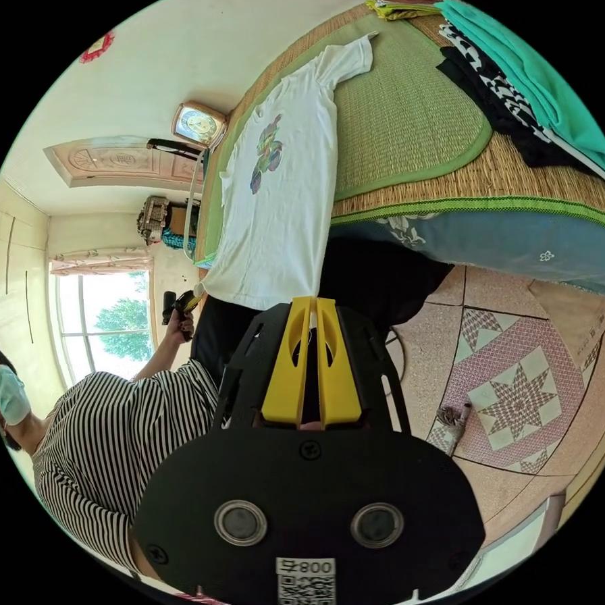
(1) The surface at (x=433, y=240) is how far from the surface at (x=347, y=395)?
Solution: About 9.2 inches
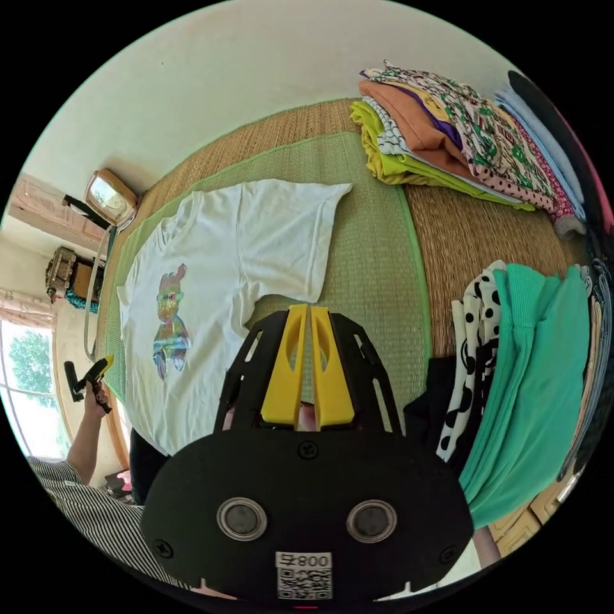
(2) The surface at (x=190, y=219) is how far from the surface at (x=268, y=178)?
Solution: About 9.1 inches
